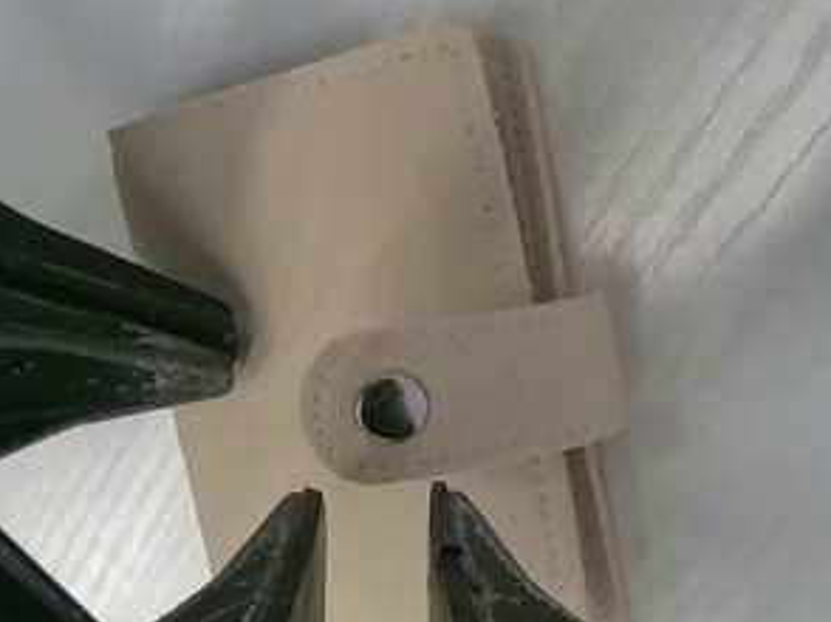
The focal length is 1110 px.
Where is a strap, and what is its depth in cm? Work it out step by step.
Location: (501, 385)
Endpoints: (302, 421), (617, 366)
Size in pixels = sqrt((617 - 302)^2 + (421 - 366)^2) = 320 px
Actual size ≈ 4.7 cm
Depth = focal length * actual size / size in pixels = 1110 * 4.7 / 320 = 16.3 cm
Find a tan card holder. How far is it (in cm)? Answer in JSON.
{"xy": [357, 199], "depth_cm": 17.3}
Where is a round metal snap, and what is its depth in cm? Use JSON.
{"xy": [394, 400], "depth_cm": 15.3}
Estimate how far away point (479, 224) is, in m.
0.165
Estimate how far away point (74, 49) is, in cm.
21.1
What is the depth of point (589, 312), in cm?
16.2
